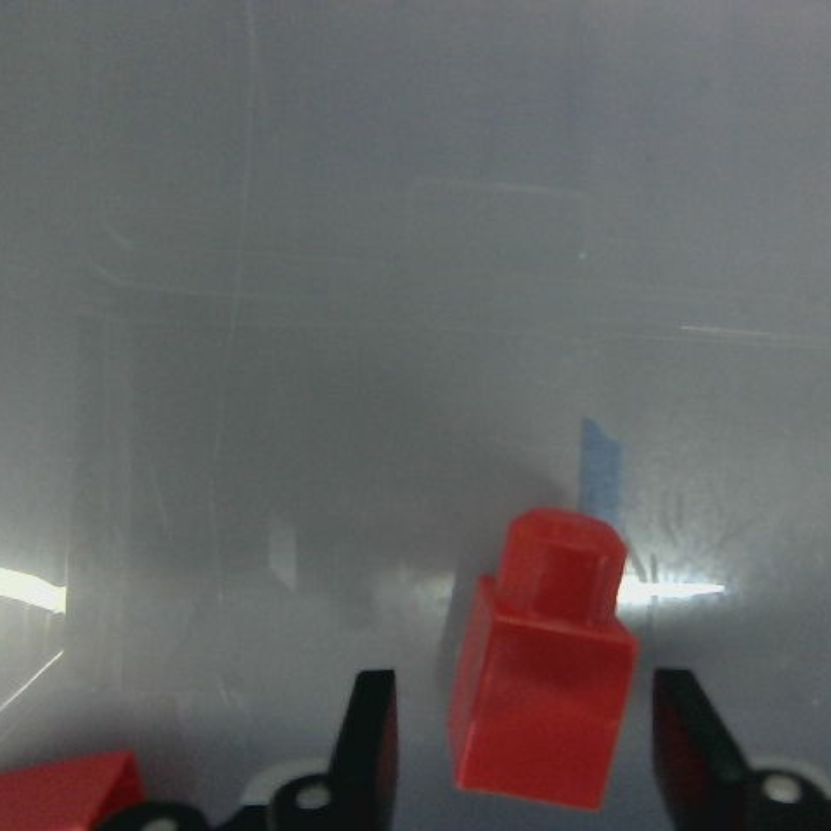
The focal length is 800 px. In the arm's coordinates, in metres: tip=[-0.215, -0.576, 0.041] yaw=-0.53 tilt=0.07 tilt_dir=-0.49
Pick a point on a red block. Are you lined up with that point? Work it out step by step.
Red block: pixel (547, 653)
Spot straight below the gripper: (529, 699)
Gap right in the picture ≈ 0.004 m
Gap up in the picture ≈ 0.009 m
Picture right, in the arm's axes = (cos(yaw), sin(yaw)) = (cos(-0.53), sin(-0.53)) = (0.863, -0.506)
Picture up, in the arm's axes = (-sin(yaw), cos(yaw)) = (0.506, 0.863)
Move = gap right × picture right + gap up × picture up = 0.004 × (0.863, -0.506) + 0.009 × (0.506, 0.863) = (0.008, 0.006) m
Goal = tip + move = (-0.215, -0.576) + (0.008, 0.006) = (-0.207, -0.570) m
Distance to move = √(0.008² + 0.006²) = 0.010 m
Lined up (within 0.02 m)? 0.010 < 0.02, so yes
